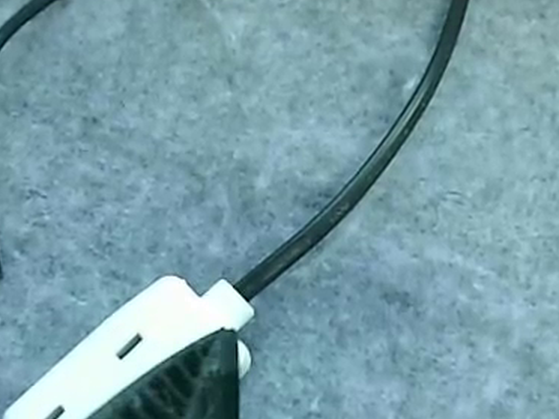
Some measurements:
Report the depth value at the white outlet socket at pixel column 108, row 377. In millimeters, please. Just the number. 148
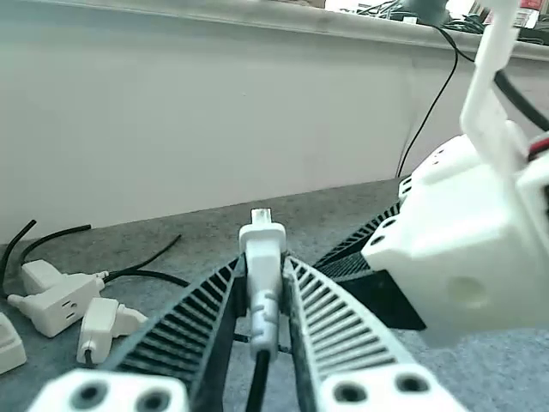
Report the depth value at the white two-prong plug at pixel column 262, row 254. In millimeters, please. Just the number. 126
